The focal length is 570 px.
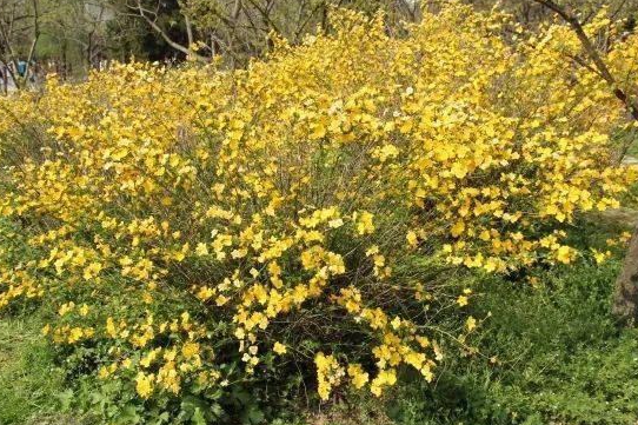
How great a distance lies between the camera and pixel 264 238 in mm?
2670

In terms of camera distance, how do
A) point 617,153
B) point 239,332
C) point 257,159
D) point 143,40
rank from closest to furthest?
point 239,332 < point 257,159 < point 617,153 < point 143,40

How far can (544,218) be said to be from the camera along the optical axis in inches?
129

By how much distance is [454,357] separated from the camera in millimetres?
3171

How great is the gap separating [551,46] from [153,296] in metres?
3.00

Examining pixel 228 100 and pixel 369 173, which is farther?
pixel 228 100

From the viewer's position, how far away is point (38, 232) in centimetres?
459

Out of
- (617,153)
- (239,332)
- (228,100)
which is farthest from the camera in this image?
(617,153)

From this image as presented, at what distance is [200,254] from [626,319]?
8.67ft

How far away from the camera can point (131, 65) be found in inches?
185

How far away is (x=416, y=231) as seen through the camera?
2863mm

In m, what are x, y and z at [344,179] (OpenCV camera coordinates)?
(0.13, -0.17, 2.98)

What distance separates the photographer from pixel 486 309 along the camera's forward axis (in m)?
3.55

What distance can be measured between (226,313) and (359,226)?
3.41 ft

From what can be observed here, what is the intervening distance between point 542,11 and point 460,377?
1196 cm

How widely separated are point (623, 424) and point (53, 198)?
3.27 m

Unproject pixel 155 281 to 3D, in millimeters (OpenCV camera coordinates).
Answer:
(-841, 358, 2935)

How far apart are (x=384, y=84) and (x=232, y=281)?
2.27m

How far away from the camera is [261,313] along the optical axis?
8.18ft

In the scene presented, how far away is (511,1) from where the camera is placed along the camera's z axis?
43.2 feet

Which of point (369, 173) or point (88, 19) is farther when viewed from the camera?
point (88, 19)

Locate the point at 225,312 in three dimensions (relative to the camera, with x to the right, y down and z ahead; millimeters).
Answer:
(-494, 528, 3007)
